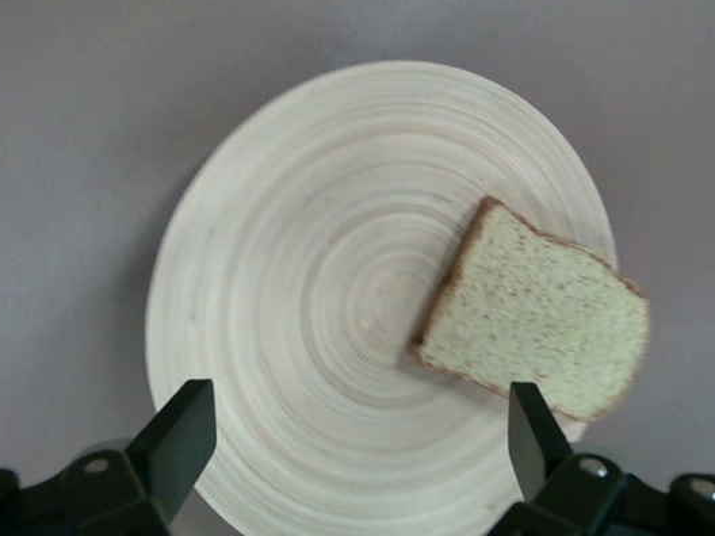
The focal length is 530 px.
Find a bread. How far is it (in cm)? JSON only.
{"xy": [530, 306], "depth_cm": 33.9}
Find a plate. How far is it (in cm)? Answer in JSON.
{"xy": [310, 244], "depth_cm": 31.2}
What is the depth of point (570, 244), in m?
0.343
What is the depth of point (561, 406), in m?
0.342
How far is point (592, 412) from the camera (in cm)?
34.5
